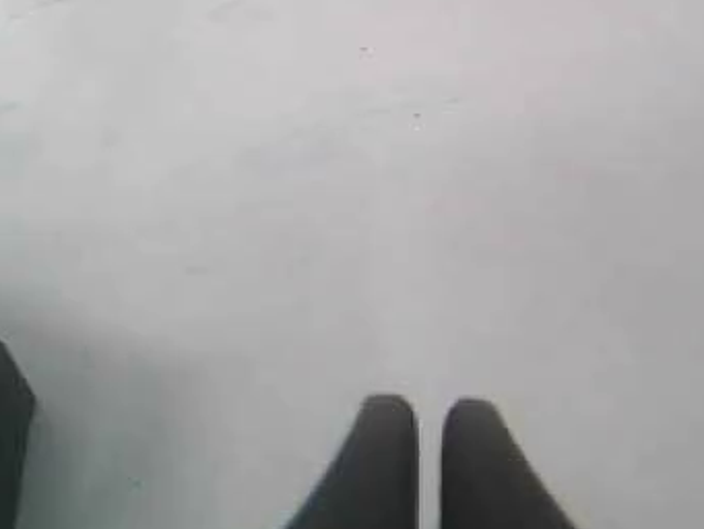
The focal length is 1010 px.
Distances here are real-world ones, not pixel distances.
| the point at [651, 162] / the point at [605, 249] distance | 5.2 cm. |
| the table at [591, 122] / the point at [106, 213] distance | 21.5 cm. |
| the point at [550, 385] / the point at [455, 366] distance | 3.3 cm. |
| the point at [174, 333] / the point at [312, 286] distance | 5.3 cm. |
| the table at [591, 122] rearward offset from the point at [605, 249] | 5.9 cm. |
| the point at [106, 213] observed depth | 45.7 cm. |
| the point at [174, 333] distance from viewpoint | 38.4 cm. |
